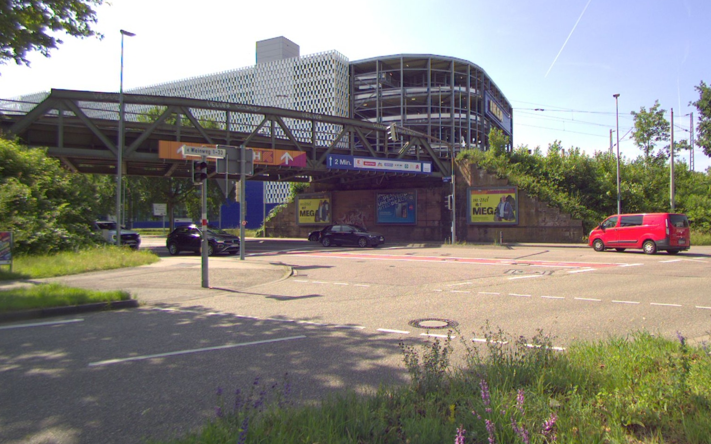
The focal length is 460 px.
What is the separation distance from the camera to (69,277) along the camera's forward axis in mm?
12730

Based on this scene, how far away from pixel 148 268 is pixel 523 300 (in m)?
11.3

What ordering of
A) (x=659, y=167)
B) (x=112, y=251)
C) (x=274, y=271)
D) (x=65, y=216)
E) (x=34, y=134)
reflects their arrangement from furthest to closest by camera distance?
(x=659, y=167) → (x=34, y=134) → (x=65, y=216) → (x=112, y=251) → (x=274, y=271)

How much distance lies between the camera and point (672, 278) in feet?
37.9

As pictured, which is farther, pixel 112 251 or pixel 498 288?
pixel 112 251

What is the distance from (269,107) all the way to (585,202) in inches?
964

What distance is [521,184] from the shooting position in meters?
33.9

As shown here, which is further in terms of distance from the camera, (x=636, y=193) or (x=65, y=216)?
(x=636, y=193)

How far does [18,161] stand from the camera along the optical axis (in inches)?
853

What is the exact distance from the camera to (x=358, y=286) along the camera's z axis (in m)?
11.3

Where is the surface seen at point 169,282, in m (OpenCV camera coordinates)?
(-4.74, 1.48, 12.15)

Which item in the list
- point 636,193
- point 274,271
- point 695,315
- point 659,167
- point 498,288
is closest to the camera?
point 695,315

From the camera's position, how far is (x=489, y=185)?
34618mm

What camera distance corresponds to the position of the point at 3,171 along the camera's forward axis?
21.2 metres

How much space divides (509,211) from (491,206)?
1462 mm

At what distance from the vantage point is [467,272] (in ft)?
45.3

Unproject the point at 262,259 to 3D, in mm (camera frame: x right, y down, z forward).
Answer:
(-3433, 1359, 17337)

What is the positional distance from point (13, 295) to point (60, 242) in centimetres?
1156

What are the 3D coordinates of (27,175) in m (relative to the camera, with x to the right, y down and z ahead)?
(-14.58, -2.02, 21.53)

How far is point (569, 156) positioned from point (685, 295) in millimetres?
28099

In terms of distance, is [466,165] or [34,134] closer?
[34,134]

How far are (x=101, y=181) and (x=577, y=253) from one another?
2498 inches

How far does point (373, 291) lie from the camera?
10.2 metres
